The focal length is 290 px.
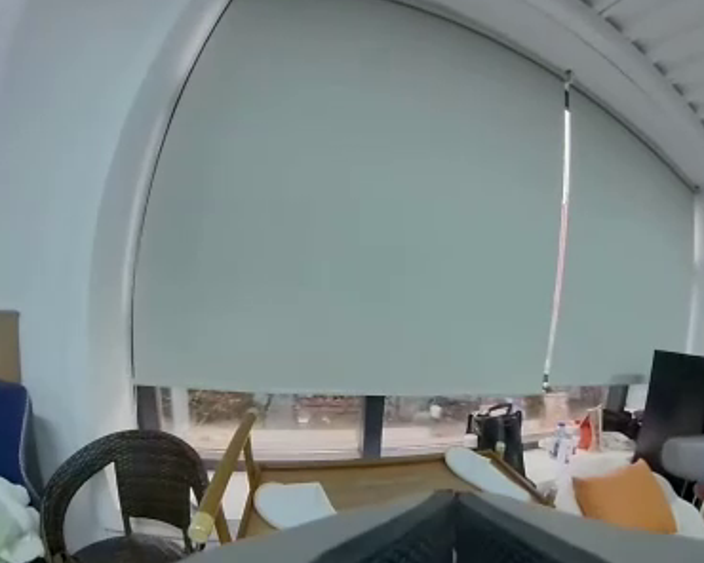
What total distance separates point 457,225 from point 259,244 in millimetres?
732

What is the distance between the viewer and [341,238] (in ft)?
3.48

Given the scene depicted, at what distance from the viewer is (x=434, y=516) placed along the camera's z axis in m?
0.07

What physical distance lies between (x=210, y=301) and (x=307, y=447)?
727 millimetres

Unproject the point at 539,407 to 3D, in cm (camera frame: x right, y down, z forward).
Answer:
(114.8, 77.3, 140.8)

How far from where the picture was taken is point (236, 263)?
3.343 feet

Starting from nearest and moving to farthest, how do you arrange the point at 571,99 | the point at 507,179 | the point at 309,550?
the point at 309,550, the point at 507,179, the point at 571,99

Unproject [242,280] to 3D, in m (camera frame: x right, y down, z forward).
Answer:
(-0.369, -0.011, 1.015)

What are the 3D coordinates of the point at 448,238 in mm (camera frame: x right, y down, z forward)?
(366, -179, 1104)

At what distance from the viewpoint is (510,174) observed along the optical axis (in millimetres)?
1168

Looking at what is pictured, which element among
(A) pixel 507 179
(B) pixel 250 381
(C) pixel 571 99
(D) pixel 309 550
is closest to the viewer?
(D) pixel 309 550

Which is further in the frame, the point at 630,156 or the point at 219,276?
the point at 630,156

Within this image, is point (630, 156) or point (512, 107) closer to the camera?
point (512, 107)

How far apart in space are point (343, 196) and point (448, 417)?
1188 mm

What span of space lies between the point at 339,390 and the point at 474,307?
0.63 metres

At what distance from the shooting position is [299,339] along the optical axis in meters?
1.01

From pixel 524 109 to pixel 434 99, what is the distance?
1.614ft

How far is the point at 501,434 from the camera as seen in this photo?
0.95 metres

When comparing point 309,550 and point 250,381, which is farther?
point 250,381

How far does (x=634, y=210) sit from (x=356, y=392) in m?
2.02

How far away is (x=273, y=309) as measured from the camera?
101.5 centimetres

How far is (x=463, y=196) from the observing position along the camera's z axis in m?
1.13

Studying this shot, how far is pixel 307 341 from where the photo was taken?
1.01 meters
